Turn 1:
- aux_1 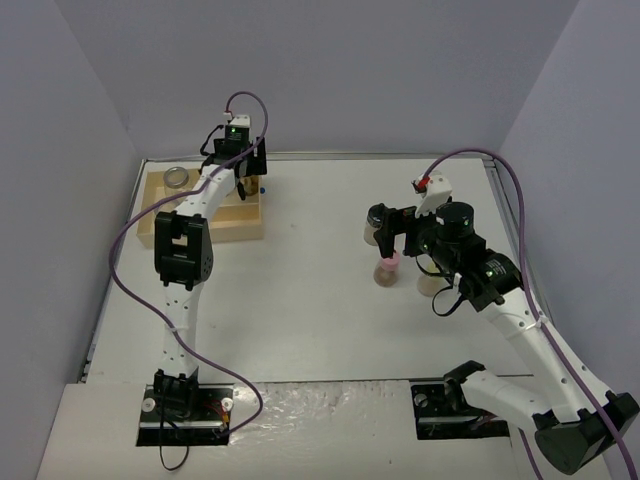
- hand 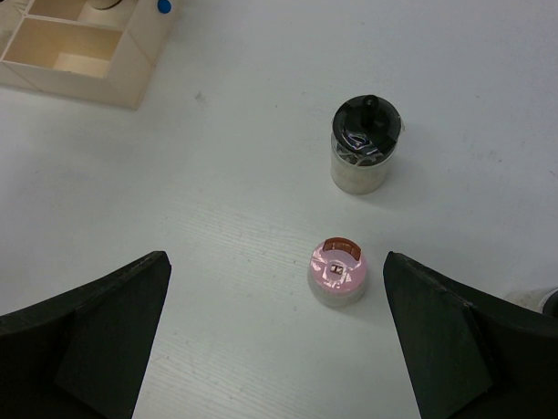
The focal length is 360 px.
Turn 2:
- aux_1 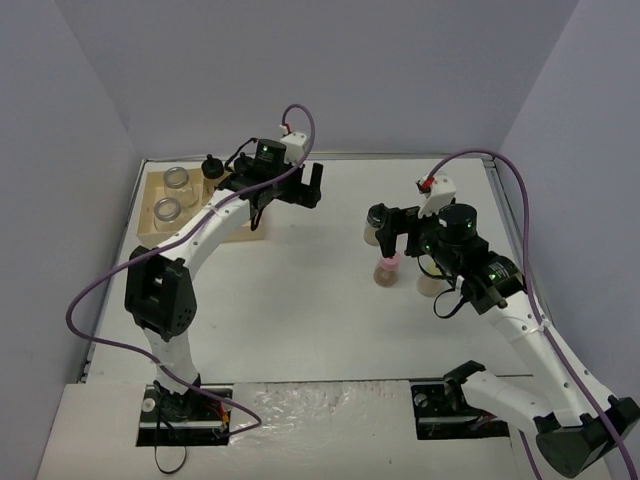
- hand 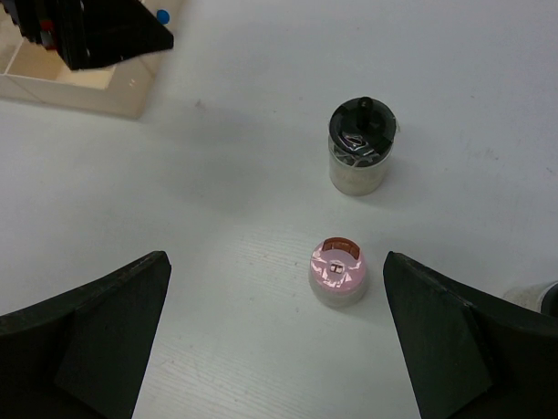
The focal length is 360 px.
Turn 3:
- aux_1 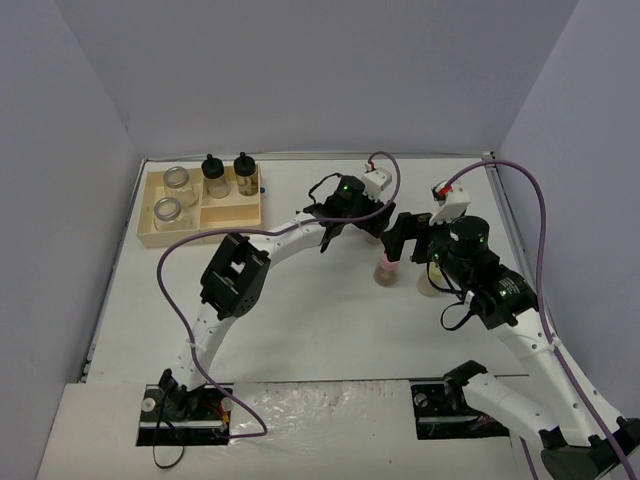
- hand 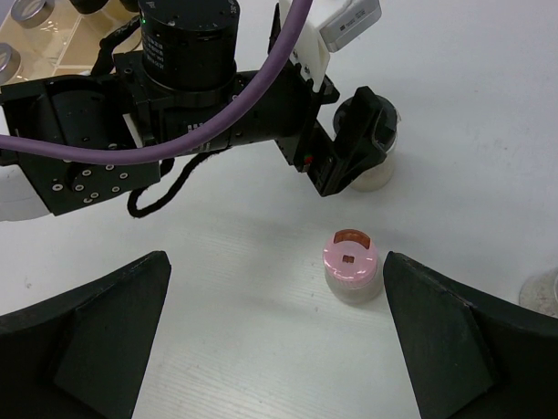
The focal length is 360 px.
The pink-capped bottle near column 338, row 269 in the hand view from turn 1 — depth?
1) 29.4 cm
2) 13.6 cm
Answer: 1
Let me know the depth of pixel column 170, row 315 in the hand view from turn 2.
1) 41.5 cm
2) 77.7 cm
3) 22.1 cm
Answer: 1
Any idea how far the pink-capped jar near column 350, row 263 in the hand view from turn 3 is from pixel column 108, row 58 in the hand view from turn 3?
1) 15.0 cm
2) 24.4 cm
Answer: 2
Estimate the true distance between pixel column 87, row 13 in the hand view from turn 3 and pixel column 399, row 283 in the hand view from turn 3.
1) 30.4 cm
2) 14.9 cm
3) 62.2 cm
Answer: 3
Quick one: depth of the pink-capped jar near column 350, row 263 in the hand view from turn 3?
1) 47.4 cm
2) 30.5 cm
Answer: 2
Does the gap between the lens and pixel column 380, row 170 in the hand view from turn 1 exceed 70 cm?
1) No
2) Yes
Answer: 1
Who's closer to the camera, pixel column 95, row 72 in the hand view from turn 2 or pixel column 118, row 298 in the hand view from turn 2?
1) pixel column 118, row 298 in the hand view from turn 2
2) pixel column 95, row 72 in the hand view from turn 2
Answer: 1
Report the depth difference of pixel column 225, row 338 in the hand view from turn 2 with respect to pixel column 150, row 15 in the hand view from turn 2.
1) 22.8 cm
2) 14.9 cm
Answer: 2
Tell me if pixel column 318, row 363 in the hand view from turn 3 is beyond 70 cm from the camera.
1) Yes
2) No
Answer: 2
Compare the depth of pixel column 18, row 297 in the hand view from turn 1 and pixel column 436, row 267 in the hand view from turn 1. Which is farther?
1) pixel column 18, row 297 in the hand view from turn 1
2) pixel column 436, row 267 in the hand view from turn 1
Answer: 1
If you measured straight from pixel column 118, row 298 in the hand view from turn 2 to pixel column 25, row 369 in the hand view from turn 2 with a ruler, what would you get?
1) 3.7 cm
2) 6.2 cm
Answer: 1
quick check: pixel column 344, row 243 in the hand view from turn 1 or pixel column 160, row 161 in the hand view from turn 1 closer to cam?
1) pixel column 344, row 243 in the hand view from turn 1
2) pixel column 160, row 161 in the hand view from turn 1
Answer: 1
